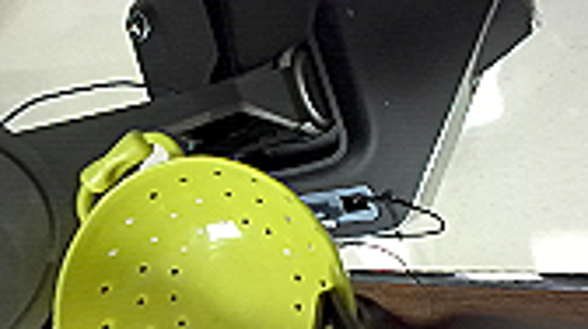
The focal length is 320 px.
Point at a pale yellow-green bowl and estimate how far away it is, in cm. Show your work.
Location: (201, 250)
Endpoints: (78, 229), (323, 229)
Size in the image = 323 - 78 = 245 px
True size ~ 11.2 cm
Depth = focal length * true size / size in the image = 320 * 11.2 / 245 = 14.6 cm
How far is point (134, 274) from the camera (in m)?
0.153
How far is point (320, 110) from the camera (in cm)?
40.5
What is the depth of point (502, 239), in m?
0.697
